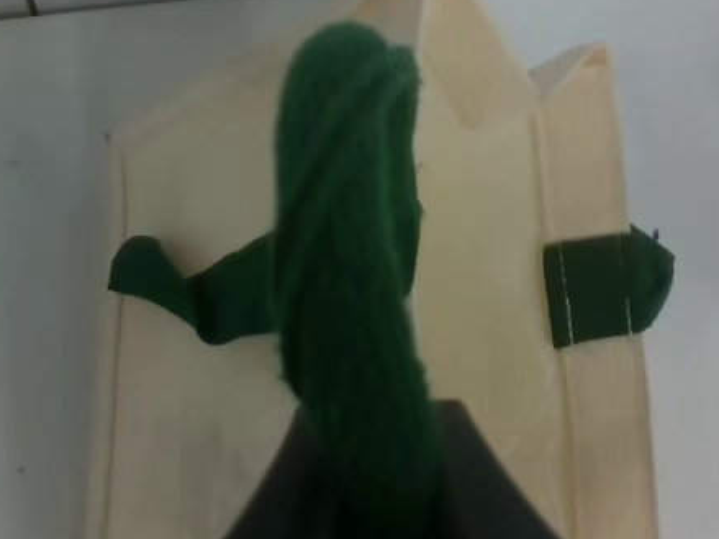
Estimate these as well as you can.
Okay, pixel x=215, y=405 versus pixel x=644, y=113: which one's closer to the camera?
Pixel x=215, y=405
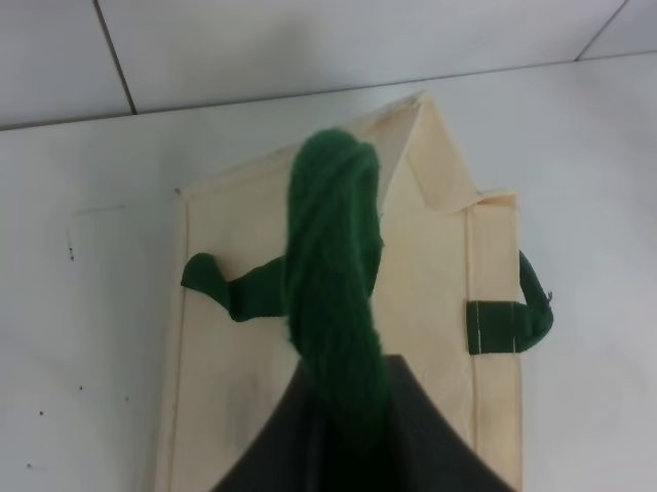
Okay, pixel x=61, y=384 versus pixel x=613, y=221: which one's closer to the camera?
Pixel x=61, y=384
